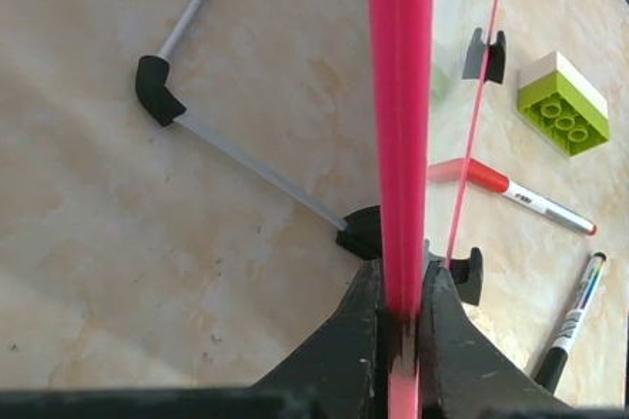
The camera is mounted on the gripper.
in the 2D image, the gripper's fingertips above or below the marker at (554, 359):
above
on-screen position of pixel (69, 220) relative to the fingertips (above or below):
above
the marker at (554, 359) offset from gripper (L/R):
right 83 mm
